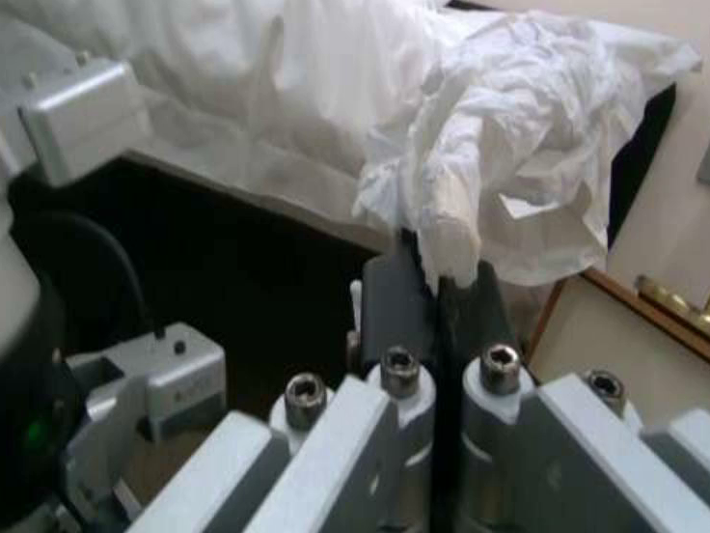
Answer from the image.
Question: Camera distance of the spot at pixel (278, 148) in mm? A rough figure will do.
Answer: approximately 445 millimeters

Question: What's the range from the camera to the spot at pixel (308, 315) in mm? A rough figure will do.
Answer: approximately 676 millimeters

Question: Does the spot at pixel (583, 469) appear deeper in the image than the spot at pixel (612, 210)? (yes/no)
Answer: no

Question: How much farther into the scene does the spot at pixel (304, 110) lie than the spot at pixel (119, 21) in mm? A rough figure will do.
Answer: approximately 95 millimeters

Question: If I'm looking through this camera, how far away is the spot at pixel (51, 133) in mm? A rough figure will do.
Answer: approximately 171 millimeters

